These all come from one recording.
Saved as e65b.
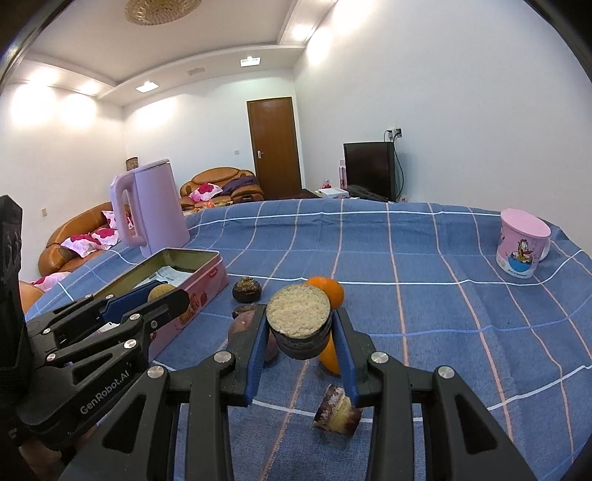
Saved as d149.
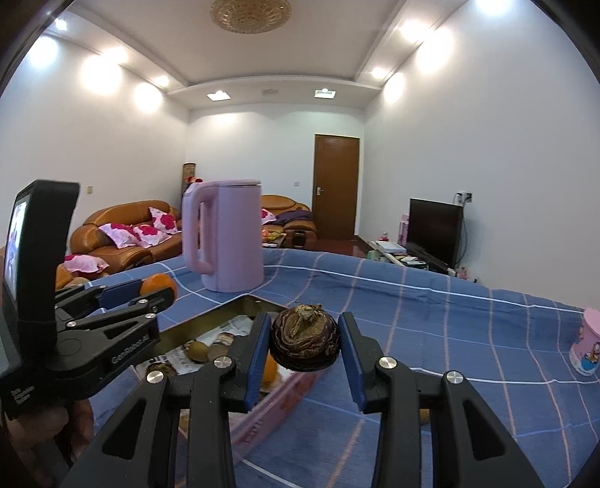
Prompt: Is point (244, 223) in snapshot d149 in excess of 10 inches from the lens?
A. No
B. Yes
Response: B. Yes

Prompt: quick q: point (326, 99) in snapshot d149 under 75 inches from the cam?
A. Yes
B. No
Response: B. No

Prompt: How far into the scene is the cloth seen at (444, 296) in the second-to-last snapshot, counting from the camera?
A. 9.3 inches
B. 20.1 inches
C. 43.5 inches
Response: A. 9.3 inches

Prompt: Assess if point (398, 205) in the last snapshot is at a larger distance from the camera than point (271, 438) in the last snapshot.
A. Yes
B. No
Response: A. Yes

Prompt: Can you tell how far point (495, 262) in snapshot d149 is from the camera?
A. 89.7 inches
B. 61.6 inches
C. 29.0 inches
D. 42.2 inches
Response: D. 42.2 inches

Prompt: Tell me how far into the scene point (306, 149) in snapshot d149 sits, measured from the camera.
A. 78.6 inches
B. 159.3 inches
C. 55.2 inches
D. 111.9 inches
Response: B. 159.3 inches

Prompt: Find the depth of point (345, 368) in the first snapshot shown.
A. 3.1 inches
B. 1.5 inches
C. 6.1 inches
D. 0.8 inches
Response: A. 3.1 inches

